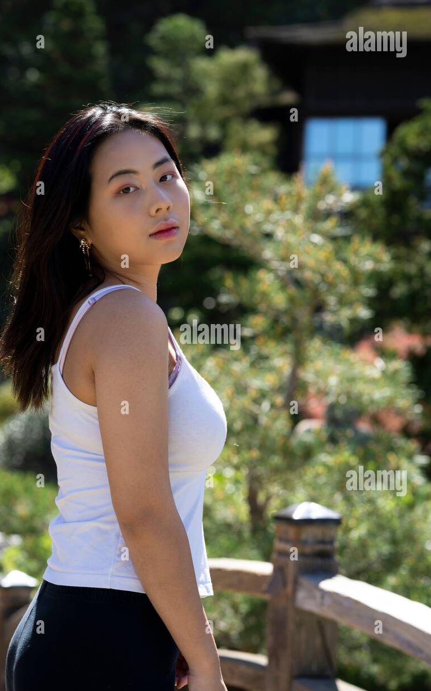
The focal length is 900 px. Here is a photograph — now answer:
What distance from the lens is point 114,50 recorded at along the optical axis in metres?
24.7

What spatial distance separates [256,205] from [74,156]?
11.2 ft

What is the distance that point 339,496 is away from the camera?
4678 millimetres

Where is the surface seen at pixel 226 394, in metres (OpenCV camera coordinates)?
(0.06, 0.26, 4.70)

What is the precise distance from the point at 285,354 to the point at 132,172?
11.4 ft

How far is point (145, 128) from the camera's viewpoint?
1.72 meters

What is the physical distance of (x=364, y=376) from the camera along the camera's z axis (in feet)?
15.6

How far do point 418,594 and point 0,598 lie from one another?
6.28ft

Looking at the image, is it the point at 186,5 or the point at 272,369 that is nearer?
the point at 272,369

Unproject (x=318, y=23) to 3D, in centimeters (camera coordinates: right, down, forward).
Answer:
(297, -928, 2611)

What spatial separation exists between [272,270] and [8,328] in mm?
3599

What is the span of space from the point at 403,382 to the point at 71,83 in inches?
540

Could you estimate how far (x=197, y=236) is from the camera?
1513 centimetres

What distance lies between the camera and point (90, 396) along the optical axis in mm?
1489

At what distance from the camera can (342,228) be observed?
515cm

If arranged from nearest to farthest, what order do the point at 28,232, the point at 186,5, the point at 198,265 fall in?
the point at 28,232, the point at 198,265, the point at 186,5

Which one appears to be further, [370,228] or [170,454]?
[370,228]

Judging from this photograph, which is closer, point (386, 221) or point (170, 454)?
point (170, 454)

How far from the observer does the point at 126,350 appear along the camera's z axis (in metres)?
1.42

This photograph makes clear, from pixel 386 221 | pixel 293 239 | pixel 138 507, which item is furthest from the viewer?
pixel 386 221

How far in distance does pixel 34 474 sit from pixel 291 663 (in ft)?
23.1

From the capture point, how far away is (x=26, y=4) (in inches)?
953

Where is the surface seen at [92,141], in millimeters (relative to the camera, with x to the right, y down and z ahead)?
(-222, -369, 1635)
